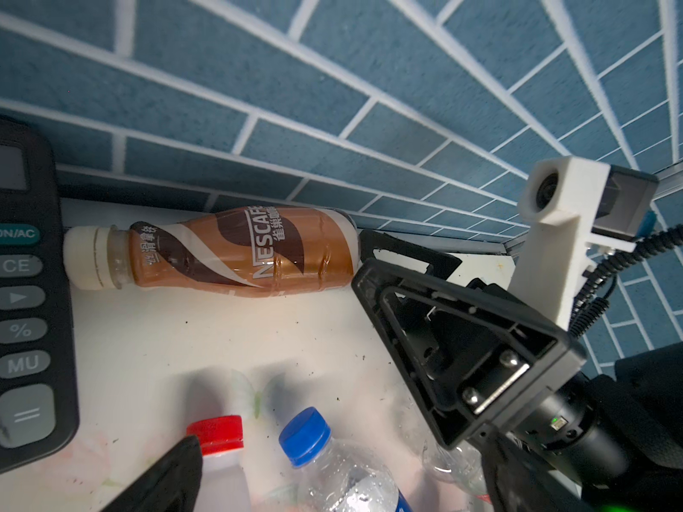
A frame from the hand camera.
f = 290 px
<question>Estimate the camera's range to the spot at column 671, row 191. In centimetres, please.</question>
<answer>approximately 48.5 cm</answer>
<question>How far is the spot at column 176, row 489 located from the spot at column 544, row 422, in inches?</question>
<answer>approximately 7.1 in</answer>
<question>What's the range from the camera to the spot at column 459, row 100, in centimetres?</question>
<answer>approximately 21.3 cm</answer>
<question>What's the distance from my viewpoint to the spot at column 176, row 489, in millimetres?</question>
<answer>approximately 74 mm</answer>
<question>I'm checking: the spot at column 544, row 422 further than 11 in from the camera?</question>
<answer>no</answer>
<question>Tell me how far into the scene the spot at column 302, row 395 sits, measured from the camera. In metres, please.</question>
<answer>approximately 0.214 m</answer>
